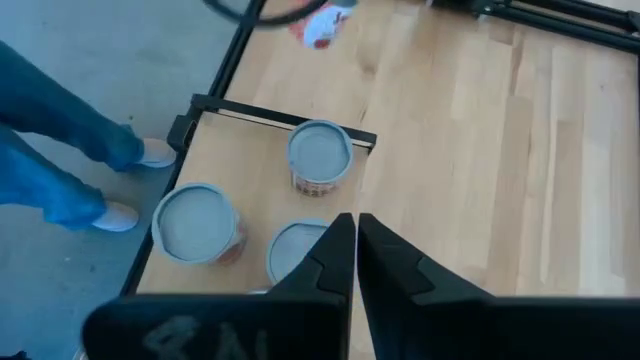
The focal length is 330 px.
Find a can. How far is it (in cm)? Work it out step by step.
Pixel: (198, 229)
Opposite edges: (198, 263), (200, 183)
Size in pixels = √((200 - 198)² + (263 - 183)²) = 80 px
Actual size ≈ 6.5 cm
Depth = focal length × actual size / size in pixels = 330 × 6.5 / 80 = 26.8 cm
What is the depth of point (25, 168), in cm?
83.7
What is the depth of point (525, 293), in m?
0.48
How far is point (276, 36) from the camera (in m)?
0.59
